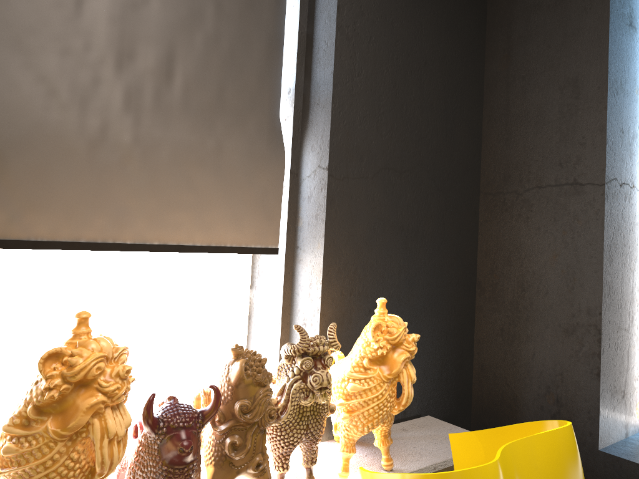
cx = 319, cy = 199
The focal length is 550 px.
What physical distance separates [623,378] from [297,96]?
81.4 inches

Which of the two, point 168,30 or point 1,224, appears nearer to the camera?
point 1,224

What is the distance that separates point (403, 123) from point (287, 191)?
673 mm

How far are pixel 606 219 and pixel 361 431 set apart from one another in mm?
1518

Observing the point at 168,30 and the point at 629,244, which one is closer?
the point at 168,30

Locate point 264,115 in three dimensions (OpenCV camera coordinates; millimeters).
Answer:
(-244, -377, 2465)

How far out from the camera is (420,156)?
110 inches

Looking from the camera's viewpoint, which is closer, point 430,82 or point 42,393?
point 42,393

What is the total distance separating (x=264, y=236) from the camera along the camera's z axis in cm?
246

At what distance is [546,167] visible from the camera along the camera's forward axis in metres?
2.79

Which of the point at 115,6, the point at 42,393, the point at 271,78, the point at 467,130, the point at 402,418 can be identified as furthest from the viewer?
the point at 467,130

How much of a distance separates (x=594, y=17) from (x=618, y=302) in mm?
1379

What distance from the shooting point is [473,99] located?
10.1 ft

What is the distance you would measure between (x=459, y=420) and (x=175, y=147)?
2.07 meters

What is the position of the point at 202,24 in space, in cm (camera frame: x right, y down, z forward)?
(-48, -72, 228)

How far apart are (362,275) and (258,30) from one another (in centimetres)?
120

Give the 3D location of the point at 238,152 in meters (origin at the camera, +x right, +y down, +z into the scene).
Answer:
(-0.35, -0.20, 2.36)

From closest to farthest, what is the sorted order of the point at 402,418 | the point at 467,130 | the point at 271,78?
the point at 271,78 → the point at 402,418 → the point at 467,130

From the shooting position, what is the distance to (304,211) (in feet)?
8.24

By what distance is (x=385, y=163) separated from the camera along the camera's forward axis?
263 cm

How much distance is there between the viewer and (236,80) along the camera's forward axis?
238cm

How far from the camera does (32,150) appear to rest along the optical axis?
1.87 m

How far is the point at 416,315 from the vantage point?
2752 millimetres
